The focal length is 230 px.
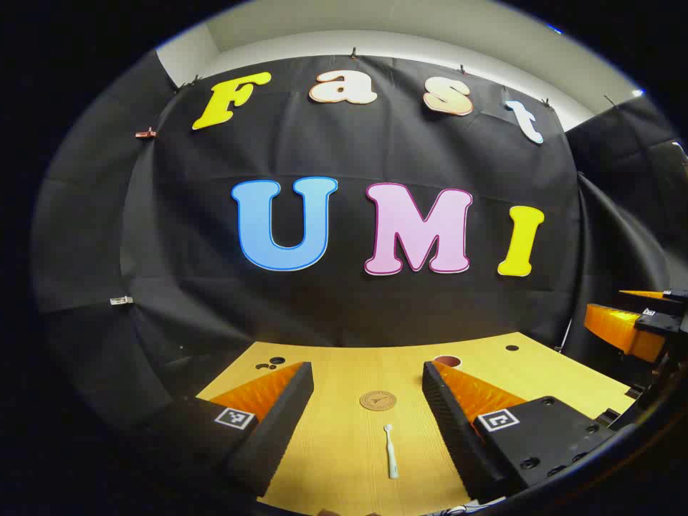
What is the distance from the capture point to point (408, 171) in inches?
25.84

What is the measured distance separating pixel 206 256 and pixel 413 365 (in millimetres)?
756

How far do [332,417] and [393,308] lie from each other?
0.436m

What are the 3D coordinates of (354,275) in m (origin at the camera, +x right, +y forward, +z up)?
(0.031, 0.697, -0.061)

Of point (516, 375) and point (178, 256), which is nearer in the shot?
point (516, 375)

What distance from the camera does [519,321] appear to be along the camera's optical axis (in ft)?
2.276

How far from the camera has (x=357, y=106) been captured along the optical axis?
2.065 ft

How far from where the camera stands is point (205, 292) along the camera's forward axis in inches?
26.25

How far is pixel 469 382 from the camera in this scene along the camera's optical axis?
0.101 meters

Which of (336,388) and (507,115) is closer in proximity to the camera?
(336,388)

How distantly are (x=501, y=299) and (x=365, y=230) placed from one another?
22.71 inches

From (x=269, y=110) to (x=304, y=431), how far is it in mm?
1036

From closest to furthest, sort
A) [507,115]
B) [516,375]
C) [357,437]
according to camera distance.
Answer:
1. [357,437]
2. [516,375]
3. [507,115]

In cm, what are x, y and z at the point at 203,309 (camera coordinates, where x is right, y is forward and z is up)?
(-48.9, 66.6, -19.2)

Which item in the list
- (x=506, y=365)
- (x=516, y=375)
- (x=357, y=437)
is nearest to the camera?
(x=357, y=437)

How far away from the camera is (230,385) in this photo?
0.456 metres

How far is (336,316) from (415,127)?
766mm

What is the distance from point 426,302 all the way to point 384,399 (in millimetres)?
389

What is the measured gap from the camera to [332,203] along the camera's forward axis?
2.192 feet

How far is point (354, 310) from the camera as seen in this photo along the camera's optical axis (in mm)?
716

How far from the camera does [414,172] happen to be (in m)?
0.657

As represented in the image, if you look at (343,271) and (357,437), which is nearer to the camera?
(357,437)

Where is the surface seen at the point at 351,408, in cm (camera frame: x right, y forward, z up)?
(0.6, 41.0, -38.1)
